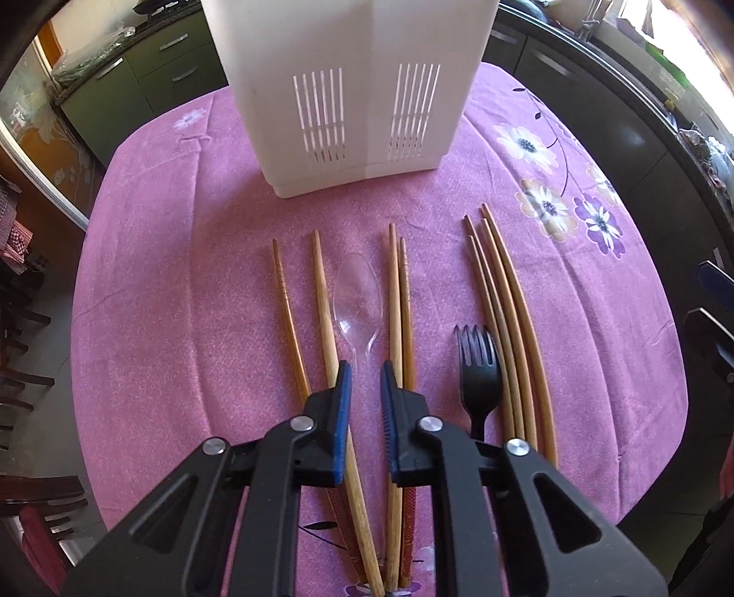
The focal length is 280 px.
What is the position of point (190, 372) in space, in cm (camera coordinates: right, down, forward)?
(-10.7, 4.4, 14.7)

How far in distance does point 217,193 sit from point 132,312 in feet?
0.378

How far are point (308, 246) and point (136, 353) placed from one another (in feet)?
0.485

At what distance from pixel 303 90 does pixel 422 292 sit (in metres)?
0.131

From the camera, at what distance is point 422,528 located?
12.1 centimetres

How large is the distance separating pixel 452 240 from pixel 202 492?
0.184 meters

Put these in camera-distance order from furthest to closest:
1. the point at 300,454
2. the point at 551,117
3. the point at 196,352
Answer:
1. the point at 551,117
2. the point at 196,352
3. the point at 300,454

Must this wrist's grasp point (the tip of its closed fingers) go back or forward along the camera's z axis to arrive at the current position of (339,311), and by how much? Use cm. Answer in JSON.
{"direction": "forward", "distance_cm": 3.1}

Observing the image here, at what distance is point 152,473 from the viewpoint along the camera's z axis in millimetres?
122

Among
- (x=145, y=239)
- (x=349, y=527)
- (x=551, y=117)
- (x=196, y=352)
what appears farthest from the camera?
(x=551, y=117)

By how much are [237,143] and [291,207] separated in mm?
105

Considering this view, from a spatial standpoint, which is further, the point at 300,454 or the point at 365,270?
the point at 365,270

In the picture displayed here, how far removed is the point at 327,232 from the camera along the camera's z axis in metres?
0.178

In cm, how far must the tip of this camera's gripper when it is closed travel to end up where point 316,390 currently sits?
3.4

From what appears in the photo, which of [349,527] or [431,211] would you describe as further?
[431,211]

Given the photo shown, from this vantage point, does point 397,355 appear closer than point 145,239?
Yes

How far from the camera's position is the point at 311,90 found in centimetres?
10.9

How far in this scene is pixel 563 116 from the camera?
377mm

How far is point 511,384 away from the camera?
0.146 m

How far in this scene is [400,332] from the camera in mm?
154

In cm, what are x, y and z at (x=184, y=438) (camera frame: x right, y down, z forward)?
(-11.1, 8.5, 13.3)

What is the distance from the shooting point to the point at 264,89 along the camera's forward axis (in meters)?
0.100

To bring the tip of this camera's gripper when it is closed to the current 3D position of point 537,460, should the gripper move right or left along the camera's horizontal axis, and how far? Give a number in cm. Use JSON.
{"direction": "right", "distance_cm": 4.7}

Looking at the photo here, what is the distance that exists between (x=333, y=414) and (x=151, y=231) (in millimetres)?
216

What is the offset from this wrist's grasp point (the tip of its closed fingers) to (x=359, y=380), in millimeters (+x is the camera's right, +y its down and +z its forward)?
(-2, 8, 19)

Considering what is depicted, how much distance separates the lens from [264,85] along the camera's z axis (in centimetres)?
9.7

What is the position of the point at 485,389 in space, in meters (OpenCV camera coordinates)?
(0.066, 0.048, 0.138)
